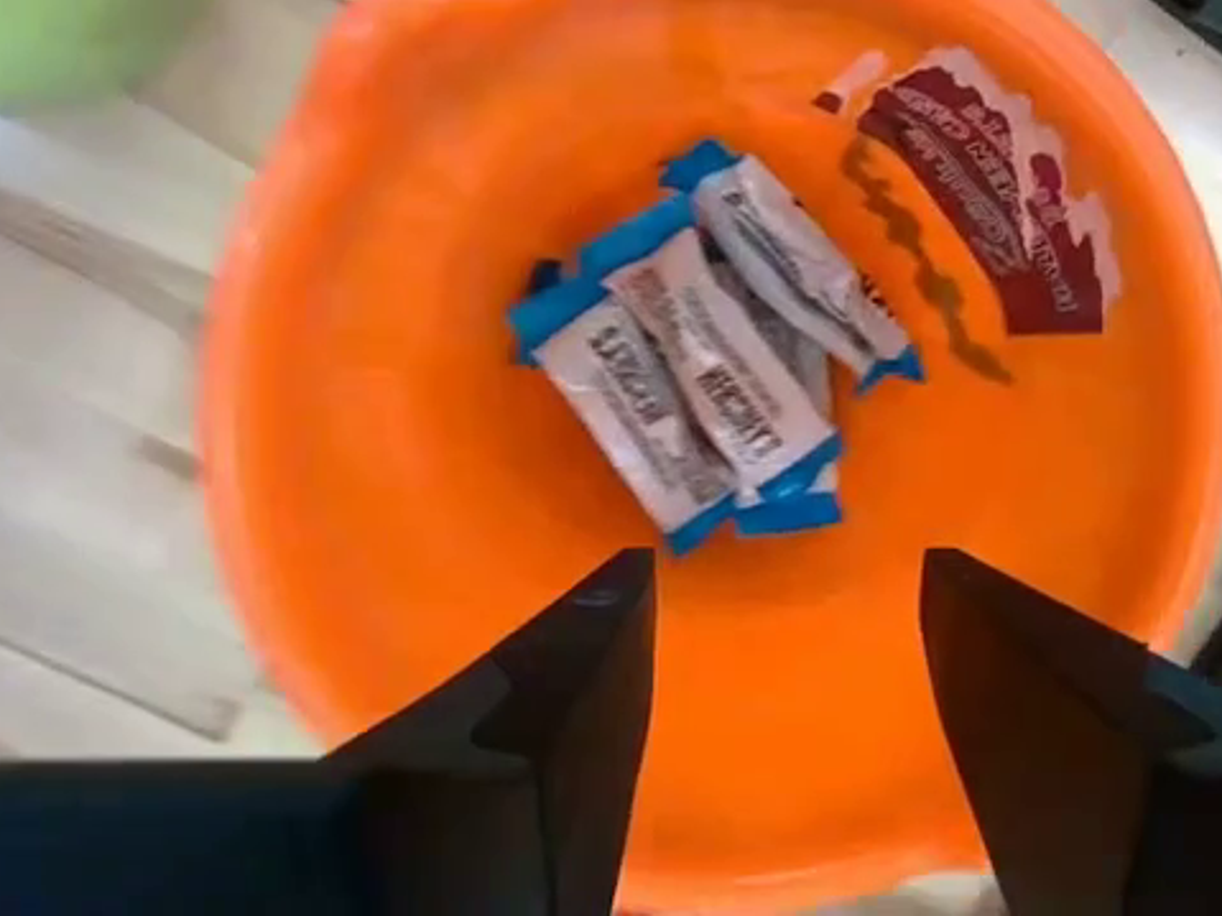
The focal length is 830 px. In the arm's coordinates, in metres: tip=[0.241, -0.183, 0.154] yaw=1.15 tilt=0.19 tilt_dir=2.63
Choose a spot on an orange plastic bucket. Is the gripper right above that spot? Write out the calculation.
Orange plastic bucket: at (419, 498)
Where the gripper would land: (760, 447)
Gap right in the picture ≈ -0.075 m
Gap up in the picture ≈ -0.003 m
Picture right, in the arm's axes = (cos(yaw), sin(yaw)) = (cos(1.15), sin(1.15)) = (0.408, 0.913)
Picture up, in the arm's axes = (-sin(yaw), cos(yaw)) = (-0.913, 0.408)
Move = gap right × picture right + gap up × picture up = -0.075 × (0.408, 0.913) + (-0.003) × (-0.913, 0.408) = (-0.028, -0.070) m
New position = tip + move = (0.241, -0.183) + (-0.028, -0.070) = (0.213, -0.253) m
Length of the move = √((-0.028)² + (-0.070)²) = 0.075 m
Lined up (within 0.02 m)? 0.075 ≥ 0.02, so no
